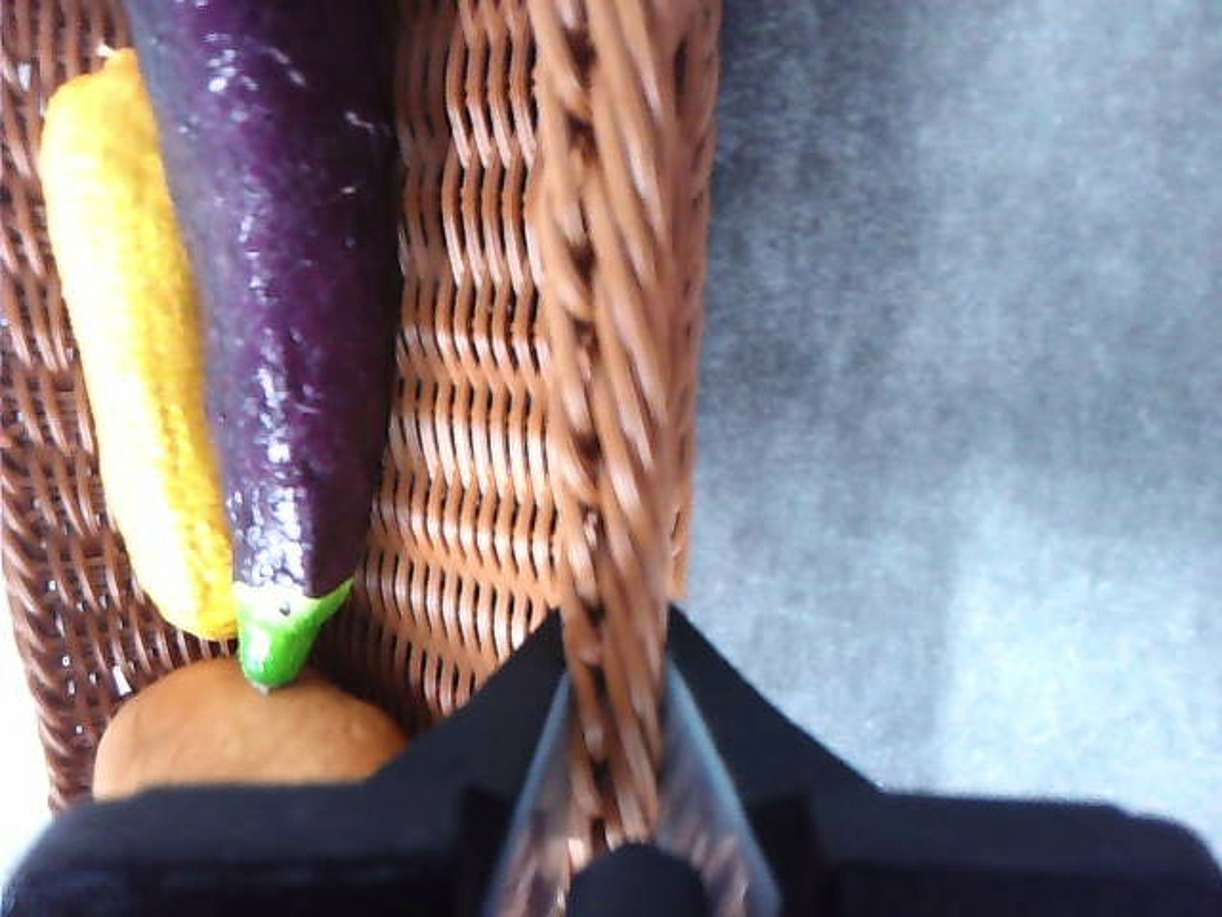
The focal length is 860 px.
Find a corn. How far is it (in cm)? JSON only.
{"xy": [144, 383], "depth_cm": 16.9}
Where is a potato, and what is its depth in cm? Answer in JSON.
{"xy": [239, 734], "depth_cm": 17.8}
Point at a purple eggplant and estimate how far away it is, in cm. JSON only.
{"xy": [289, 325], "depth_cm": 14.6}
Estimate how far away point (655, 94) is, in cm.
9.2
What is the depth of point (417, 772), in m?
0.082
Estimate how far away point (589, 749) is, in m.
0.100
